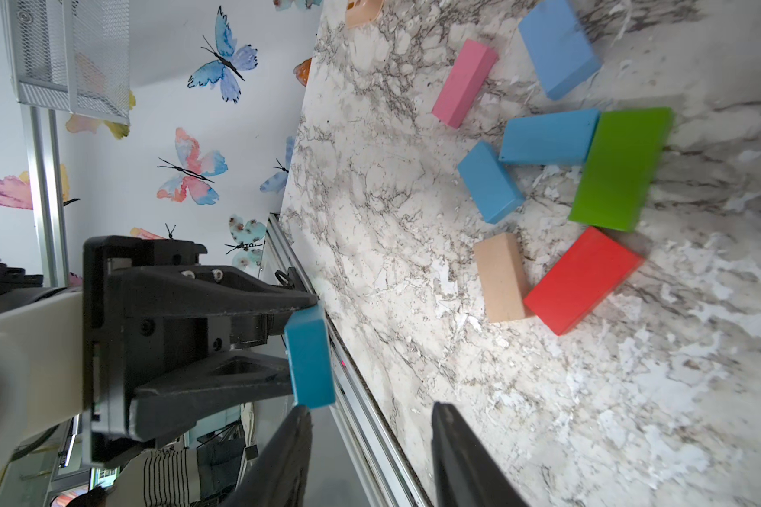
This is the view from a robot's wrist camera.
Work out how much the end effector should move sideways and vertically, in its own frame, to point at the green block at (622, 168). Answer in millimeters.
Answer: 140 millimetres right, 57 millimetres up
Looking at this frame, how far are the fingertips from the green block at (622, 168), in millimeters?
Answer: 183 millimetres
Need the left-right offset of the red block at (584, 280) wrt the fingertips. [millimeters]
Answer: 129 millimetres right
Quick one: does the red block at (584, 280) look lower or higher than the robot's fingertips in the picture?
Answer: higher
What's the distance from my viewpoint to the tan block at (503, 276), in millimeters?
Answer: 214 millimetres
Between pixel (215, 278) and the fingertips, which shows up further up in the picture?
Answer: pixel (215, 278)
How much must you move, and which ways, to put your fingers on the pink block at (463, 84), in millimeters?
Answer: 82 millimetres right, 101 millimetres up, 223 millimetres forward
